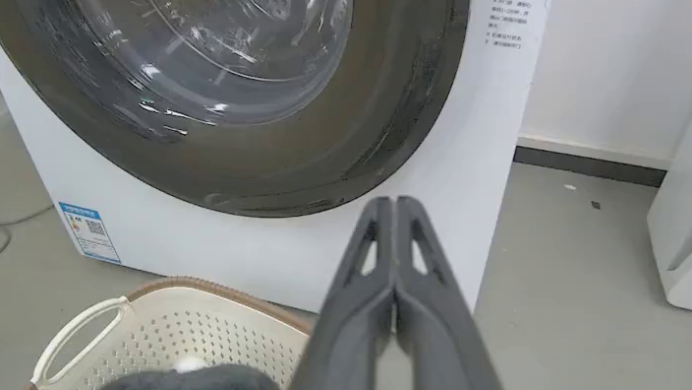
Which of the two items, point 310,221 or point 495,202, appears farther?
point 310,221

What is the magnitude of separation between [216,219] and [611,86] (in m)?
0.731

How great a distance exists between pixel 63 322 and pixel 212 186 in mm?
374

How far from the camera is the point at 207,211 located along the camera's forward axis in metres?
0.623

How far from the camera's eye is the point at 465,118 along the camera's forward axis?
43.0 centimetres

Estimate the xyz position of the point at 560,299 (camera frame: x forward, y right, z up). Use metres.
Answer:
(0.739, 0.340, -0.165)

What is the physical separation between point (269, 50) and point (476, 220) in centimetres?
27.7

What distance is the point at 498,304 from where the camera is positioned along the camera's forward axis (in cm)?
73.7

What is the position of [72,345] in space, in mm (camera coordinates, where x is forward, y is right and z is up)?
(525, -284, -156)

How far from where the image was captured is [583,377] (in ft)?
2.082

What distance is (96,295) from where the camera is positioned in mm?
761

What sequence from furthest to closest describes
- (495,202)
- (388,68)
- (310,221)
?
(310,221)
(495,202)
(388,68)

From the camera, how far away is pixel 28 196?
96.2 centimetres

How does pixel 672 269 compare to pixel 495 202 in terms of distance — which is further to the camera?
pixel 672 269

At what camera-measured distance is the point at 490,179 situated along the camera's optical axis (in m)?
0.463

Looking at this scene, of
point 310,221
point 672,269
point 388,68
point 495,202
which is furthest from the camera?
point 672,269

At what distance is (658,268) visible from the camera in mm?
780

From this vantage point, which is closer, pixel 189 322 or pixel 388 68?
pixel 388 68

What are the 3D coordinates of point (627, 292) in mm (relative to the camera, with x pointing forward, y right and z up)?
(746, 456, -157)

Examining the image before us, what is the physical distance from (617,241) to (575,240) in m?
0.076

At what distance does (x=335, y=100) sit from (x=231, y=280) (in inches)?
14.38

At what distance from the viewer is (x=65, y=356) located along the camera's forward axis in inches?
20.79

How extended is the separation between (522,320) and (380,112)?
18.11 inches
